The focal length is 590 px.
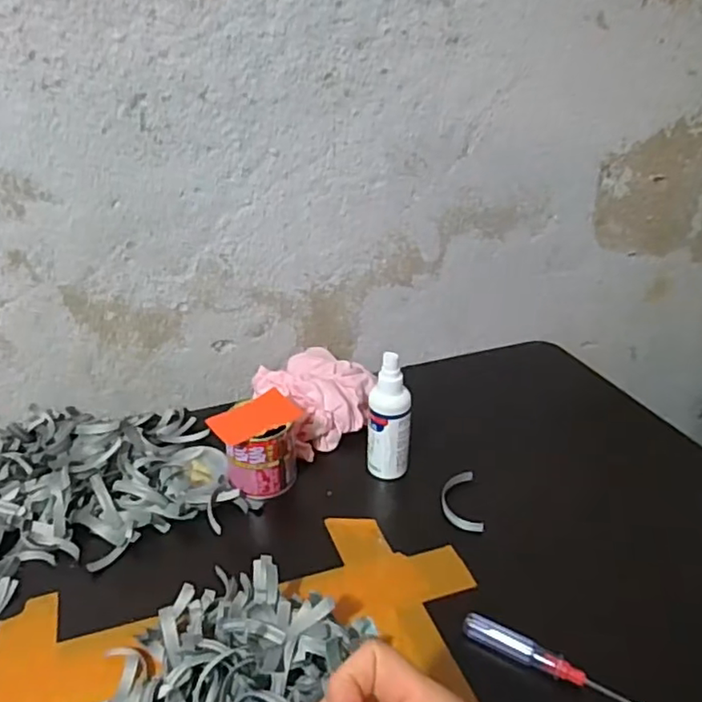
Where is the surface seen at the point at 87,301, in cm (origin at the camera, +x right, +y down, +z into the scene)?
(-26.6, -5.0, 58.0)

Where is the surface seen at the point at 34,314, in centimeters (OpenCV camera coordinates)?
(-31.3, -3.6, 56.7)

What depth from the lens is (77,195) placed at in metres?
0.530

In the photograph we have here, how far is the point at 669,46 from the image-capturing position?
686 mm

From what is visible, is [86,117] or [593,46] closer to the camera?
[86,117]

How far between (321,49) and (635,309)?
23.55 inches

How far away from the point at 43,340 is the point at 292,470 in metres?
0.284

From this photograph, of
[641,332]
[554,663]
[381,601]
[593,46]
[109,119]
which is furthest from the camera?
[641,332]

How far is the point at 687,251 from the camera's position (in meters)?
0.861

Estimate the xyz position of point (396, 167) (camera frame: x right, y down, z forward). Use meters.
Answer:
(0.048, -0.200, 0.635)

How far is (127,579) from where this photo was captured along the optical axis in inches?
19.24

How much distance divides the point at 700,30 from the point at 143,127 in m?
0.635

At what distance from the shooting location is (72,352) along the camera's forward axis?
599mm

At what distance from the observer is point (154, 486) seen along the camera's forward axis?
54.8 cm

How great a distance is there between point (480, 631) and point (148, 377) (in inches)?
16.25

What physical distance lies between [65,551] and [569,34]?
714 millimetres

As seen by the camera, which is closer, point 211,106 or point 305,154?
point 211,106

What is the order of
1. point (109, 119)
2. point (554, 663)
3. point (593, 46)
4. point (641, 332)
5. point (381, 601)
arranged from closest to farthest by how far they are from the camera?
1. point (554, 663)
2. point (381, 601)
3. point (109, 119)
4. point (593, 46)
5. point (641, 332)

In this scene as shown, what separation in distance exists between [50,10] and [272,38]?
0.189 metres

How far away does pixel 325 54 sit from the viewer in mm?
557

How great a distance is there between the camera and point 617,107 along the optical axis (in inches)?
27.67

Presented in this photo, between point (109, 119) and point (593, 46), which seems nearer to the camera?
point (109, 119)

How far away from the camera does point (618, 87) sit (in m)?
0.693
